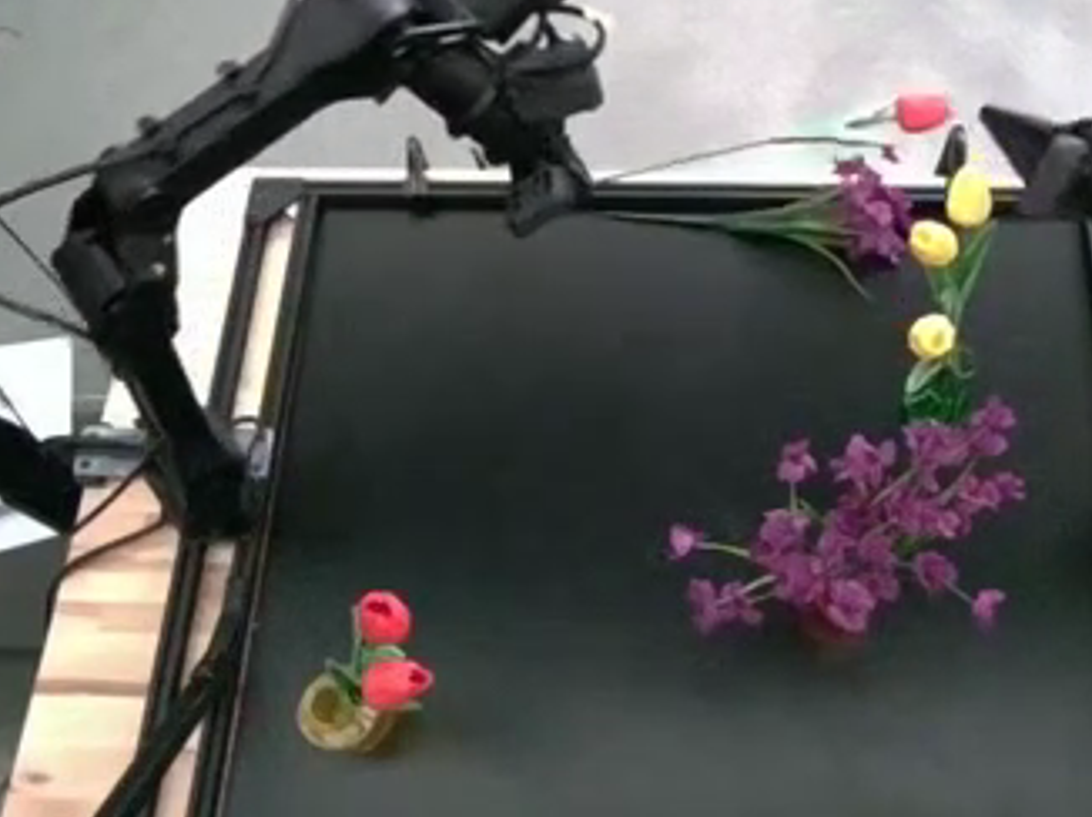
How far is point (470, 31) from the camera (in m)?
0.712
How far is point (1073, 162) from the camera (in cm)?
67.6
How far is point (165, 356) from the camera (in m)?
0.782
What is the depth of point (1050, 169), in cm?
68.2
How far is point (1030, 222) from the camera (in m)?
0.701
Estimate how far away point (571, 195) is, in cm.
78.7
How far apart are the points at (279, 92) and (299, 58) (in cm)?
2.6
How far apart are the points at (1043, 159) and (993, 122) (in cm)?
10.9
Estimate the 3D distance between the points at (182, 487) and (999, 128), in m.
0.717
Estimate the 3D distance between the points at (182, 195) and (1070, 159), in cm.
56.4
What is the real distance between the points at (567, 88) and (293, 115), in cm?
19.6
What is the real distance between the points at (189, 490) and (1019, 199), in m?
0.705
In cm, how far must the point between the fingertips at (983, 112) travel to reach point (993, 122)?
1.5
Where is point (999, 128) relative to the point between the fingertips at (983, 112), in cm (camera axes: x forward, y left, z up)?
-1.4, -0.8, -1.6
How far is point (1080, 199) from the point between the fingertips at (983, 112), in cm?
10.3
